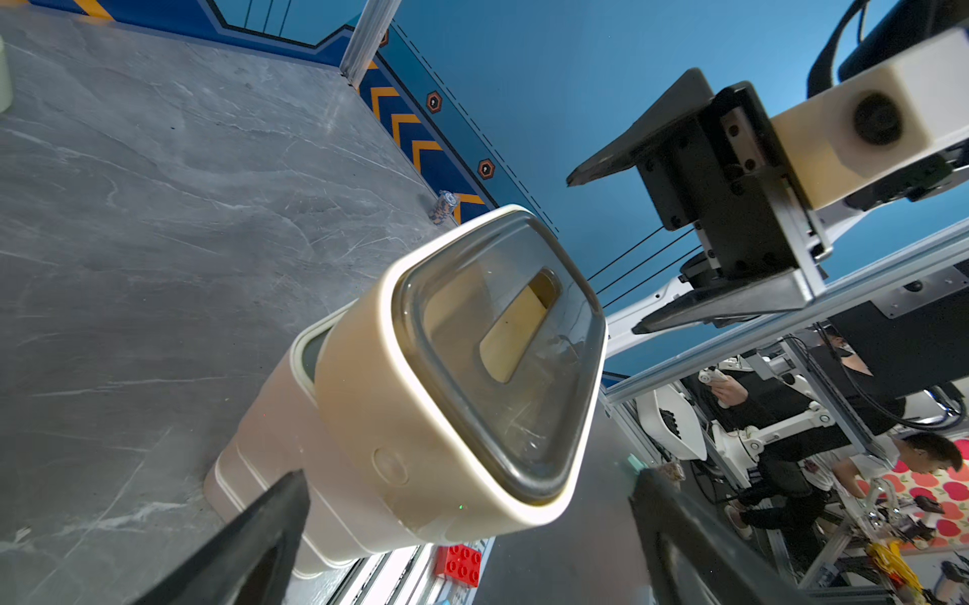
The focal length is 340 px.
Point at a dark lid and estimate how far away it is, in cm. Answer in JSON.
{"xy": [496, 311], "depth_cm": 16.9}
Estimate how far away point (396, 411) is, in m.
0.12
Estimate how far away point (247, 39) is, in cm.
64.6
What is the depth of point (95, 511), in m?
0.25
